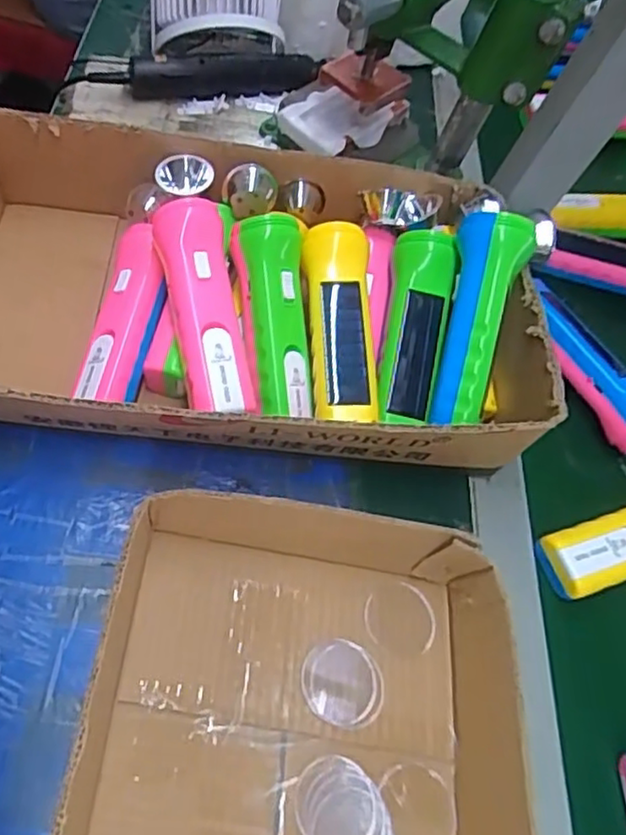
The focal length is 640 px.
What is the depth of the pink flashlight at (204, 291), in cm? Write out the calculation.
Endpoints: (186, 196), (219, 413)
Real size: about 15.6 cm
Size in the image = sqrt((219 - 186)^2 + (413 - 196)^2) = 219 px
Distance from the camera = focal length * real size / size in the image = 640 * 15.6 / 219 = 45.6 cm
